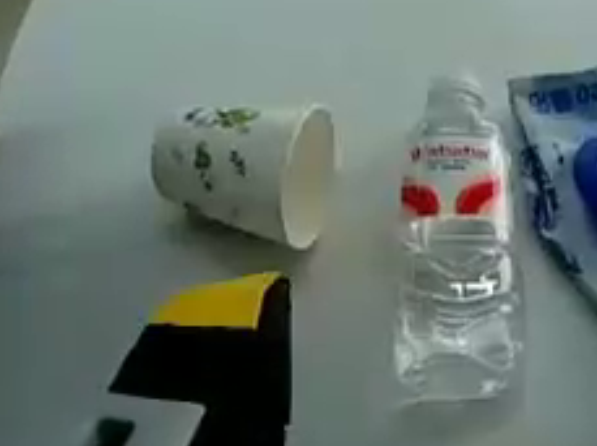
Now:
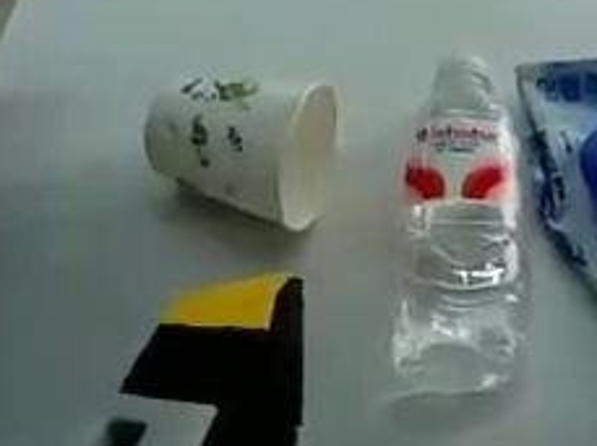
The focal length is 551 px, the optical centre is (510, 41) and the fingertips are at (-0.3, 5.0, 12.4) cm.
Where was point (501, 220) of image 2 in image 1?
[494, 234]
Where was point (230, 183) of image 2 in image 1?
[234, 206]
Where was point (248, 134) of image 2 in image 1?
[250, 158]
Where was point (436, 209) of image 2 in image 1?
[432, 225]
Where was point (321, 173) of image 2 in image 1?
[321, 193]
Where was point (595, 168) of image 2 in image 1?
[587, 177]
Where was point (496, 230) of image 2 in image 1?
[490, 244]
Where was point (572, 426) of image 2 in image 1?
[569, 430]
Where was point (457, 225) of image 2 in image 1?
[452, 240]
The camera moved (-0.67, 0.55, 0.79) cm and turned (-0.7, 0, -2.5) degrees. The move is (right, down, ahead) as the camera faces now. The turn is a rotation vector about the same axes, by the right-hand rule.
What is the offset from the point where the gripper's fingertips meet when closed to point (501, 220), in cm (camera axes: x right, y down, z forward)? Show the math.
Match in image 1: (494, 234)
Lens distortion: too large to triangulate
Depth by eye: about 21.0 cm
Right of the camera: about -0.4 cm
Down from the camera: about 7.1 cm
Offset = (right, down, depth) - fingertips = (-0.4, 7.1, 21.0) - (-0.3, 5.0, 12.4) = (-0.1, 2.1, 8.6) cm
Between the fingers? no
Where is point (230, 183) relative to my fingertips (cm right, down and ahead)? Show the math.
Match in image 1: (234, 206)
Lens distortion: too large to triangulate
Depth by eye: about 20.8 cm
Right of the camera: about -12.0 cm
Down from the camera: about 6.1 cm
Offset = (right, down, depth) - fingertips = (-12.0, 6.1, 20.8) - (-0.3, 5.0, 12.4) = (-11.7, 1.1, 8.4) cm
Between the fingers? no
